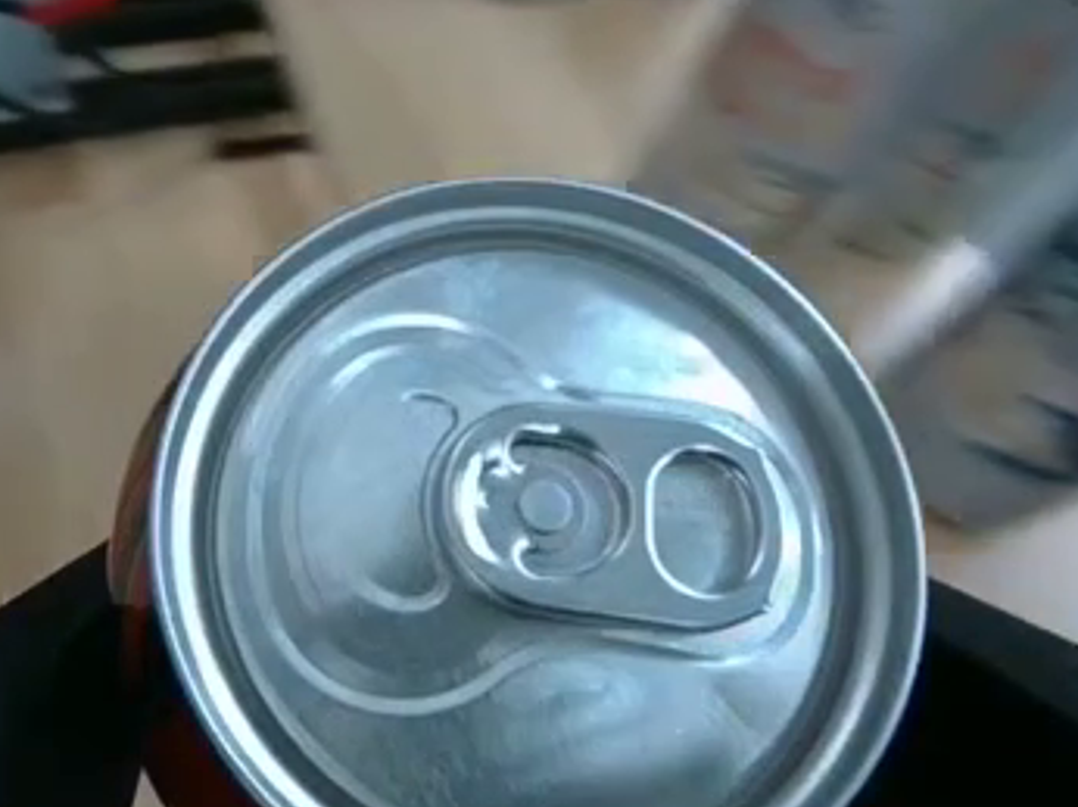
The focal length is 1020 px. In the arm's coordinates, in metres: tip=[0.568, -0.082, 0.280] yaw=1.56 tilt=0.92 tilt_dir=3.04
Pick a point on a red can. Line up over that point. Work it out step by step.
Red can: at (531, 531)
Going straight down, the gripper lands at: (493, 579)
Error right in the picture ≈ -0.006 m, after correcting for the viewing angle (in raw pixels, the point is right of the landing spot)
Error up in the picture ≈ -0.012 m, after correcting for the viewing angle (in raw pixels, the point is above the landing spot)
Picture right, in the arm's axes = (cos(yaw), sin(yaw)) = (cos(1.56), sin(1.56)) = (0.011, 1.000)
Picture up, in the arm's axes = (-sin(yaw), cos(yaw)) = (-1.000, 0.011)
Move = error right × picture right + error up × picture up = -0.006 × (0.011, 1.000) + (-0.012) × (-1.000, 0.011) = (0.012, -0.006) m
New position = tip + move = (0.568, -0.082) + (0.012, -0.006) = (0.580, -0.088) m
Length of the move = √(0.012² + (-0.006)²) = 0.013 m
Lined up before moving (within 0.02 m)? 0.013 < 0.02, so yes
